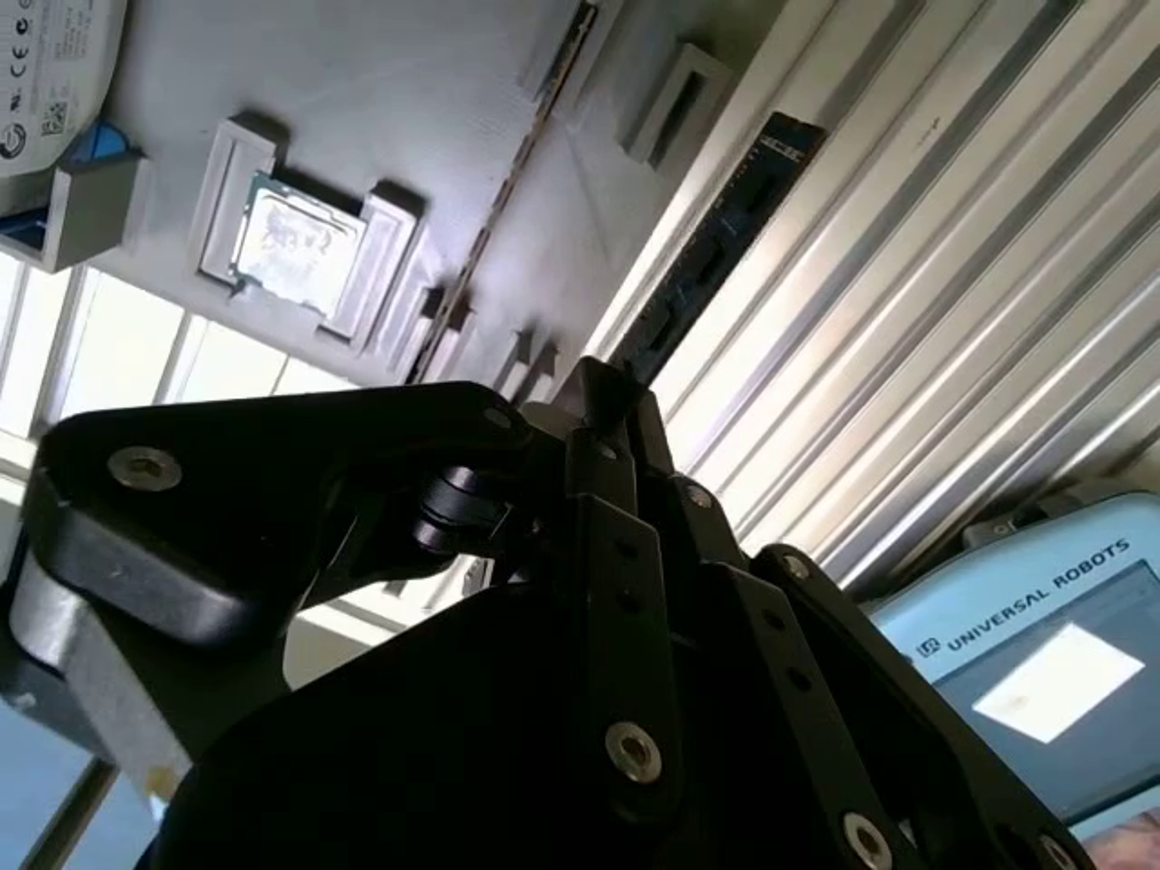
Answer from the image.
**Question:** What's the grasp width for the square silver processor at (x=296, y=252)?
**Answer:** 3.6 cm.

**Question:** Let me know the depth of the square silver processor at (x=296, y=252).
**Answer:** 23.7 cm.

